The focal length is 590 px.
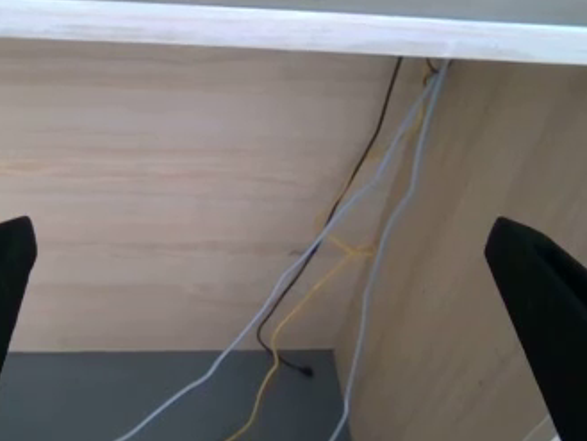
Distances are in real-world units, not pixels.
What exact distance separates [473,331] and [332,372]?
540 millimetres

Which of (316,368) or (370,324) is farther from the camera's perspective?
(316,368)

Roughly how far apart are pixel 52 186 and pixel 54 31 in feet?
2.337

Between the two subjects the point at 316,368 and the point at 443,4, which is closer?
the point at 443,4

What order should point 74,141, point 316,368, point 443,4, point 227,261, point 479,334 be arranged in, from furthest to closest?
point 316,368, point 227,261, point 74,141, point 479,334, point 443,4

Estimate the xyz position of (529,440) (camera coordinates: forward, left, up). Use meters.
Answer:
(0.671, -0.260, -0.246)

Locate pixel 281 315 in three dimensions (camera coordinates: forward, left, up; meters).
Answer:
(1.211, 0.028, -0.200)

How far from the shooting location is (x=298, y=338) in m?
1.281

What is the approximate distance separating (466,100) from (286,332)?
0.648 m

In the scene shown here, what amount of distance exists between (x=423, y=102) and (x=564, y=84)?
25.6 cm

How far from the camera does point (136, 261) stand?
1052 mm

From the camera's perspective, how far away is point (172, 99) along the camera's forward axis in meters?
0.845

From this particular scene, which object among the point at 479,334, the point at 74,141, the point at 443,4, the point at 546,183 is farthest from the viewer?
the point at 74,141

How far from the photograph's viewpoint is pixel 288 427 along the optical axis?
3.835 ft

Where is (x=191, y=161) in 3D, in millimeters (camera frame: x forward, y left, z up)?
(921, 161, 89)

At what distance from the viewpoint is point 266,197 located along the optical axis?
0.994m

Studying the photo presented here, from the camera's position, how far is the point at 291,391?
1.221 metres

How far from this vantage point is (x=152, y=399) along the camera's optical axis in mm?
1155

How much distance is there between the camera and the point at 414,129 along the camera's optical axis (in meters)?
0.912

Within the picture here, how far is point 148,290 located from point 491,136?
26.28 inches

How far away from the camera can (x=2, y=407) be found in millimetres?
1095

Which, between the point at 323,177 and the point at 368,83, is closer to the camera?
the point at 368,83

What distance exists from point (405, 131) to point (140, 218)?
45.1cm
